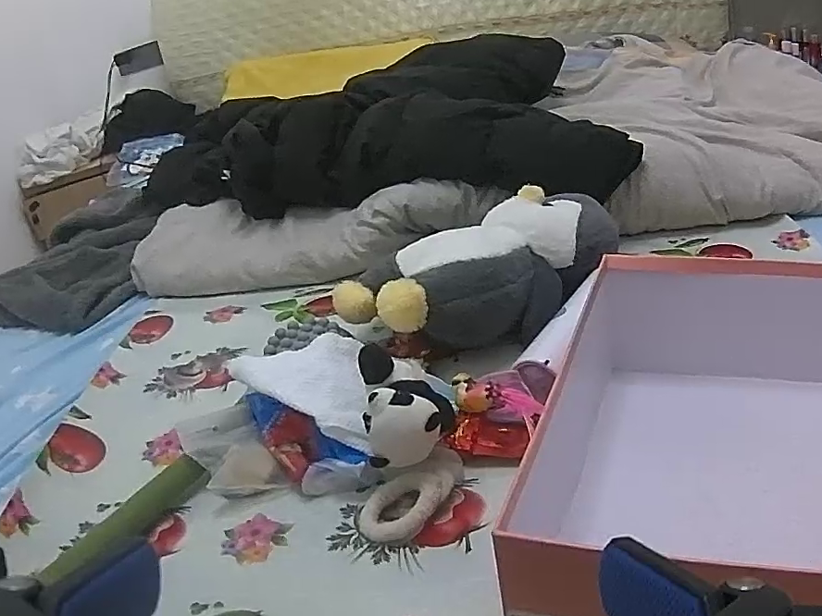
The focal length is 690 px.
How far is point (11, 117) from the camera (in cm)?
180.6
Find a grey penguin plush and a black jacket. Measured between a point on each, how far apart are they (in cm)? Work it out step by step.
Grey penguin plush: at (495, 281), depth ≈ 64.5 cm
Black jacket: at (449, 114), depth ≈ 84.7 cm
Gap in the image plane ≈ 25.5 cm
Depth gap = 84.7 - 64.5 = 20.2 cm
Total distance = √(gap in the image plane² + depth gap²) = √(25.5² + 20.2²) = 32.5 cm
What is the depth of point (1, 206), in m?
1.813
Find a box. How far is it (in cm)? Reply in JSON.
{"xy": [803, 427], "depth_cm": 50.0}
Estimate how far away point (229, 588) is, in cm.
50.2
